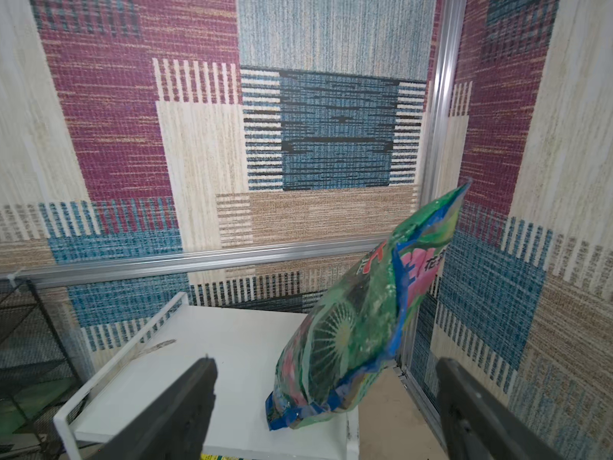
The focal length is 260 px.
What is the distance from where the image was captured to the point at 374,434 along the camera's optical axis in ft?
1.952

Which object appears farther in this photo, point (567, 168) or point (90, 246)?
point (90, 246)

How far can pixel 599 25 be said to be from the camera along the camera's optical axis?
28.8 centimetres

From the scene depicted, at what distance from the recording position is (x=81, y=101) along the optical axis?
0.443 m

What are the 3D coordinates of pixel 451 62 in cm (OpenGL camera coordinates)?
(30.7, 32.8, -51.5)

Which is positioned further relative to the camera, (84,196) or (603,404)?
(84,196)

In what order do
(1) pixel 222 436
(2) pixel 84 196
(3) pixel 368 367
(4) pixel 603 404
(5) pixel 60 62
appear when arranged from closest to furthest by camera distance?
(3) pixel 368 367 → (1) pixel 222 436 → (4) pixel 603 404 → (5) pixel 60 62 → (2) pixel 84 196

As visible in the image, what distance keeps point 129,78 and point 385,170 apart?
51.1cm

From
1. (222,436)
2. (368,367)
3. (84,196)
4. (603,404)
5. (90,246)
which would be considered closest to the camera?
(368,367)

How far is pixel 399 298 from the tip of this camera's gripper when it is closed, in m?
0.047

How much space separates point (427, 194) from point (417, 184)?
34 millimetres

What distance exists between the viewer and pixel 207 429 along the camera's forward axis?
9.2cm

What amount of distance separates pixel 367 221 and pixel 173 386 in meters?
0.594

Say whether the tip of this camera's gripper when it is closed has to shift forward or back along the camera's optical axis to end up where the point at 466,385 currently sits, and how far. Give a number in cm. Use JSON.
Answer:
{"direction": "back", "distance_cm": 2.0}

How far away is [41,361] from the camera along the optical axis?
1.905 ft

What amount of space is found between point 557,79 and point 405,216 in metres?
0.374

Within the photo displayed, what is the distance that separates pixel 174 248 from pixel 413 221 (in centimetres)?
52.8

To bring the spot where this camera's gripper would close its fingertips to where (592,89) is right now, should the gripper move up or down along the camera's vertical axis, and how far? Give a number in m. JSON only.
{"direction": "up", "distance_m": 0.218}

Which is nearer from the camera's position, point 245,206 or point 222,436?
point 222,436

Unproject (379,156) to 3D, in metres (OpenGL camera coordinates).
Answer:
(0.171, 0.159, -0.584)

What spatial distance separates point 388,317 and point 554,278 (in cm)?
42.0

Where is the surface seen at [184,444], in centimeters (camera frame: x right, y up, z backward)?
(-3.7, -6.1, -8.2)

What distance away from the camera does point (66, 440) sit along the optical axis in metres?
0.279

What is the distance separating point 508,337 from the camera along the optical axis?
1.469ft

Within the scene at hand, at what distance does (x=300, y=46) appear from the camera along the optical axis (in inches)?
18.73

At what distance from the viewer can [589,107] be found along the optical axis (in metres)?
0.304

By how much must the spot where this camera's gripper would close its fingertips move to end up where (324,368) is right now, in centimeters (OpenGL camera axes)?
(0.5, -4.4, -9.2)
